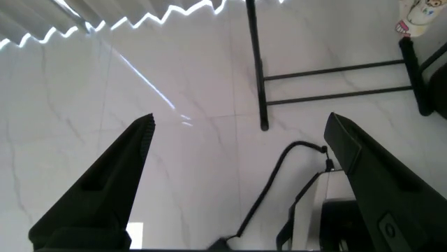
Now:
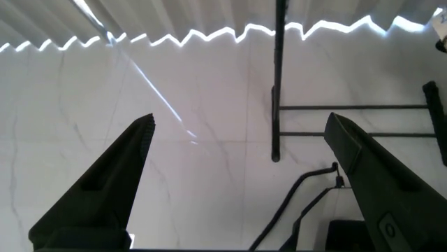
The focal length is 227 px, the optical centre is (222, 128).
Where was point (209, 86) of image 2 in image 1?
[194, 66]
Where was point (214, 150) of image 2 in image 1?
[206, 127]
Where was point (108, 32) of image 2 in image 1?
[86, 22]
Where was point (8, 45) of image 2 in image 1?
out of view
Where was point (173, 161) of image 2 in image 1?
[168, 142]
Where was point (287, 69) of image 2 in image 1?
[268, 40]
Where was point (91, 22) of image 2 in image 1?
[67, 13]
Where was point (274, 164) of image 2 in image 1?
[264, 133]
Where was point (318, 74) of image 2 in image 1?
[299, 41]
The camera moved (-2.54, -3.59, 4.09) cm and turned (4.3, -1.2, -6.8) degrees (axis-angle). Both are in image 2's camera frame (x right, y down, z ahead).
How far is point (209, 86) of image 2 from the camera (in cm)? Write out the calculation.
Same point in image 1: (194, 66)
Lens distortion: small
Corrected for the turn = (194, 66) rotated by (-4.3, 1.2, 6.8) degrees = (206, 82)
Disparity in y = 82 - 86 = -4 px, too small to triangulate
Estimated depth ≈ 126.1 cm
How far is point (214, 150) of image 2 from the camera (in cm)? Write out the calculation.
Same point in image 1: (206, 127)
Lens distortion: small
Corrected for the turn = (206, 127) rotated by (-4.3, 1.2, 6.8) degrees = (210, 142)
Disparity in y = 142 - 150 = -8 px, too small to triangulate
Estimated depth ≈ 111.6 cm
